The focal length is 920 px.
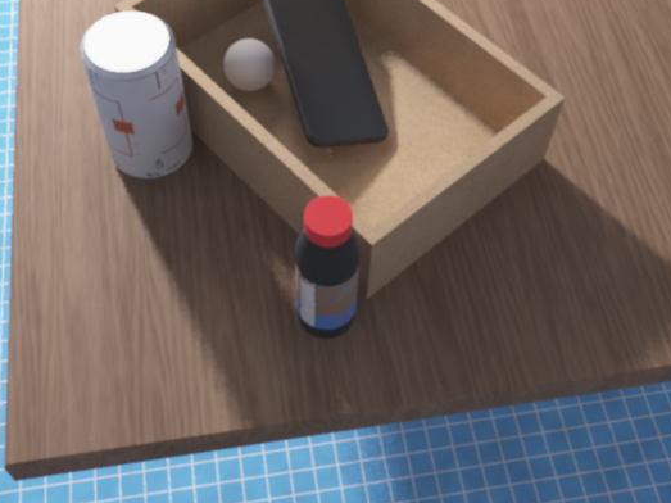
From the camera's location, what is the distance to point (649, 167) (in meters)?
0.754

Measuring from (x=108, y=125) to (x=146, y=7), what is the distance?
0.120 meters

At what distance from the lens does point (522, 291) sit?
2.261 ft

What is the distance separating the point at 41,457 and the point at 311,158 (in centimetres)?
30.4

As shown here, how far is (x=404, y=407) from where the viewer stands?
2.100 ft

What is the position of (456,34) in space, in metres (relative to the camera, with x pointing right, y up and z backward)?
(0.096, 0.174, -0.735)

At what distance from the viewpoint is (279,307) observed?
0.678 metres

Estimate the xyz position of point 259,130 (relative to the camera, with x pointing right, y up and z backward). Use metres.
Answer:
(-0.055, 0.088, -0.670)

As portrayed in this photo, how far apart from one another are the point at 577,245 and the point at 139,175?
34.7 centimetres

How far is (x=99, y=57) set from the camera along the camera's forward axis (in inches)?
25.24

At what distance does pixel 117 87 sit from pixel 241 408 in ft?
0.782

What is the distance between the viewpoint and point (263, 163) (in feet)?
2.246

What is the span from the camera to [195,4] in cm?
78.5

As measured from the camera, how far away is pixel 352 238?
1.922 ft

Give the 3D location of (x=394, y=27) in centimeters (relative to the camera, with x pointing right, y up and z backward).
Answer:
(5.1, 19.4, -79.6)

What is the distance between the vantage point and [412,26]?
774 millimetres

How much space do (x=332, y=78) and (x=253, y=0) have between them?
0.451 feet
